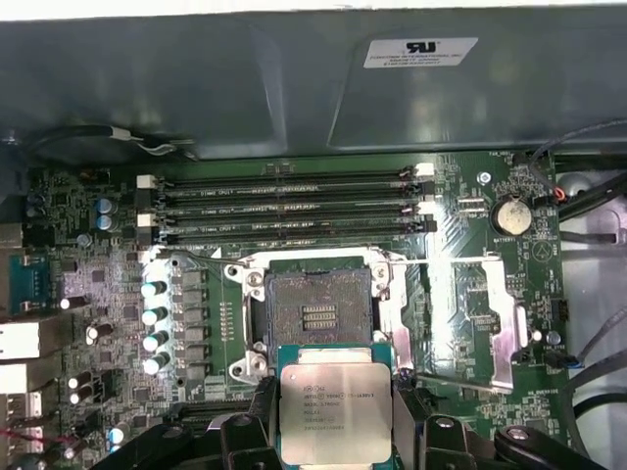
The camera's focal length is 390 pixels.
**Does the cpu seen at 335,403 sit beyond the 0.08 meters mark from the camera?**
yes

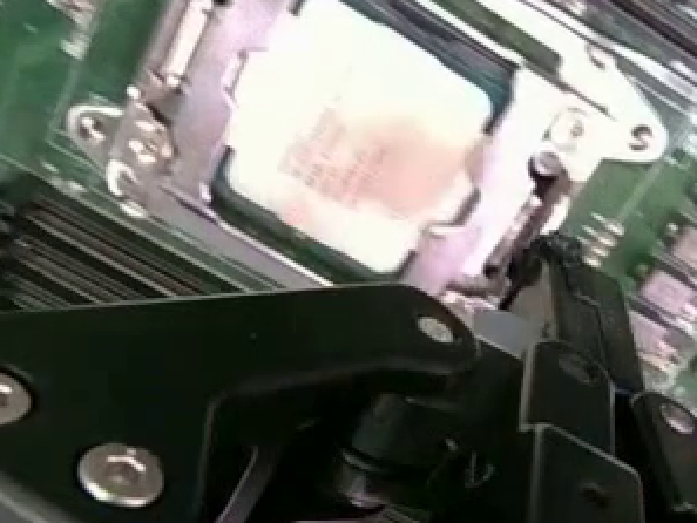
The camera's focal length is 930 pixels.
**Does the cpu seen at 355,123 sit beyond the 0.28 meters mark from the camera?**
no

